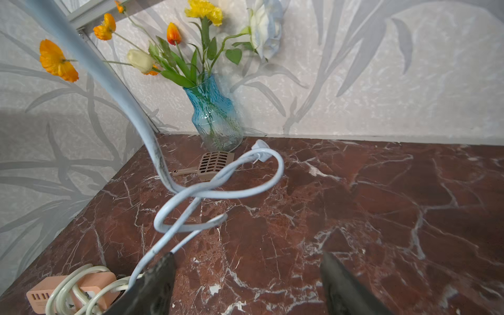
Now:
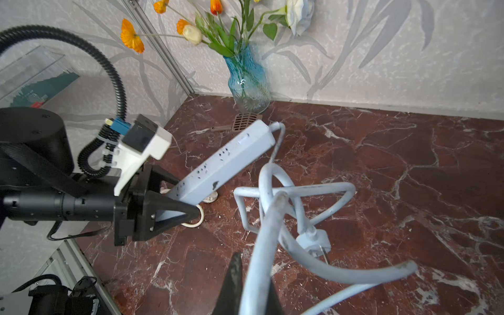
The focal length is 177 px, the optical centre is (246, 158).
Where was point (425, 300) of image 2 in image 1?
out of view
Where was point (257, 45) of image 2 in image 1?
[224, 77]
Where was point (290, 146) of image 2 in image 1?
[269, 189]
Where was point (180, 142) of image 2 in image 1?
[133, 191]
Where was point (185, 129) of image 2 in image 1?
[142, 174]
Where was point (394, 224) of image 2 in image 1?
[432, 302]
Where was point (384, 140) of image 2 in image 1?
[381, 176]
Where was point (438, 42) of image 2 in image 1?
[419, 65]
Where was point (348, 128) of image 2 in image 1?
[336, 163]
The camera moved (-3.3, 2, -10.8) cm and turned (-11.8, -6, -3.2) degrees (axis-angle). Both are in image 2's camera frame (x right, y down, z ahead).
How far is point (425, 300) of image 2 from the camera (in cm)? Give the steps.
In image 1: out of view, so can't triangulate
Depth by eye: about 27.7 cm
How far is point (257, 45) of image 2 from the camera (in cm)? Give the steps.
In image 1: (224, 77)
Lens distortion: small, but non-square pixels can throw off triangulation
Depth by eye: about 54.7 cm
